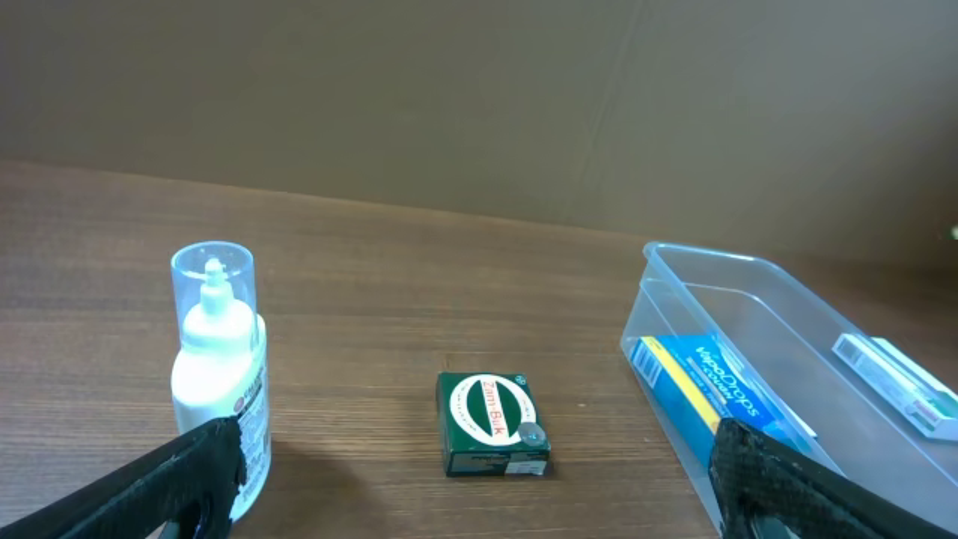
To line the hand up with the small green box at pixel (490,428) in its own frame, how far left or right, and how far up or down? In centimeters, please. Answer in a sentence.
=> Go 0.5 centimetres to the right and 14.2 centimetres down.
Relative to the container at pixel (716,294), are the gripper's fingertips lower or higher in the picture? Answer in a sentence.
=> In the picture, the gripper's fingertips appear lower than the container at pixel (716,294).
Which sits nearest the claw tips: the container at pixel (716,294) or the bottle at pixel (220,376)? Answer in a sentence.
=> The bottle is nearest.
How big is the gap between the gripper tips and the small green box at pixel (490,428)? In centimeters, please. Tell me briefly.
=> 20.7 centimetres in a straight line.
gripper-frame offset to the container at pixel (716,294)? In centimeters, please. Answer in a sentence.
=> Measured from the fingertips in the end effector's frame, the container at pixel (716,294) lies 20.6 centimetres to the right, 13.4 centimetres down and 30.3 centimetres forward.
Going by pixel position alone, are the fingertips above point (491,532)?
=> Yes.
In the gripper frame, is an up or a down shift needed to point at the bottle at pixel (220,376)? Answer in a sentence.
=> In the gripper's frame, the vertical direction toward the bottle at pixel (220,376) is down.
